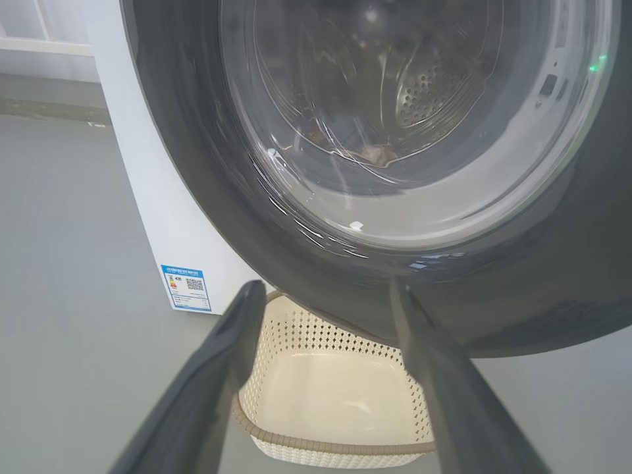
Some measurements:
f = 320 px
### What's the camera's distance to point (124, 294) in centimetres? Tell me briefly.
64.3 cm.

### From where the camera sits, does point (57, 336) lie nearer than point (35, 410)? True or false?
false

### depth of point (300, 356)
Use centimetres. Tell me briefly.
That's 56.7 cm.

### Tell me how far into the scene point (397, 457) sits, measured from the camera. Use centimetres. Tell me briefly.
36.6 cm from the camera.

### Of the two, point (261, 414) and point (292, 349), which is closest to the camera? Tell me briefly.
Point (261, 414).

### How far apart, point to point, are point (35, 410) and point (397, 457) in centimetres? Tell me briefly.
They're about 50.4 cm apart.

